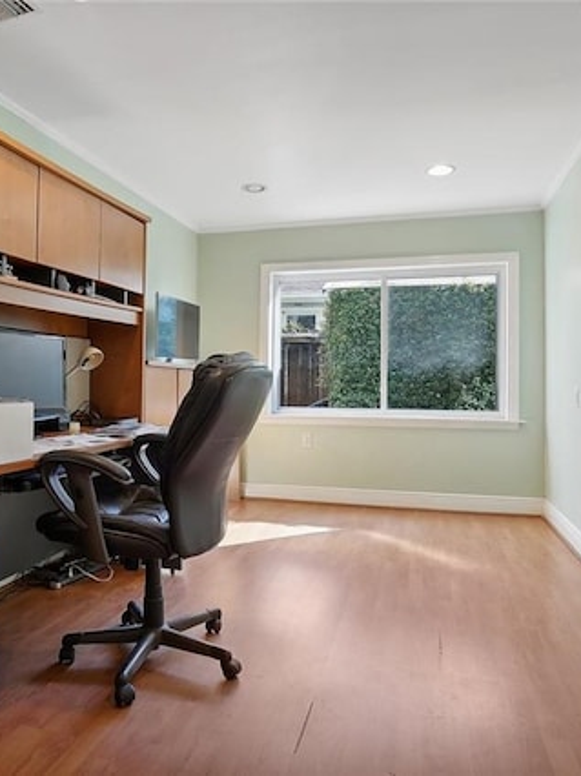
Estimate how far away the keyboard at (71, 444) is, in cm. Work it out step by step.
Edge pixels: (32, 446), (120, 441)
Real size ≈ 37.8 cm
Size in the image = sqrt((120 - 32)^2 + (446 - 441)^2) = 88 px
Focal length ≈ 550 px
Distance = focal length * real size / size in the image = 550 * 37.8 / 88 = 236.2 cm
